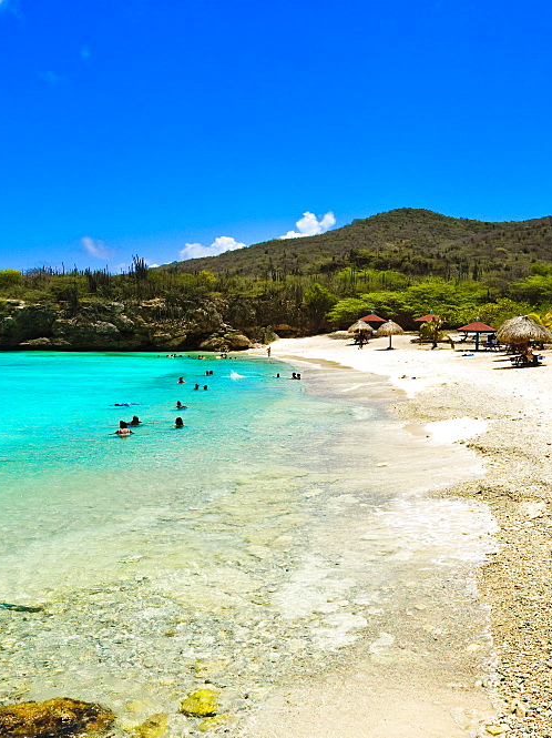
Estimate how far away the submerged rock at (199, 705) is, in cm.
363.9
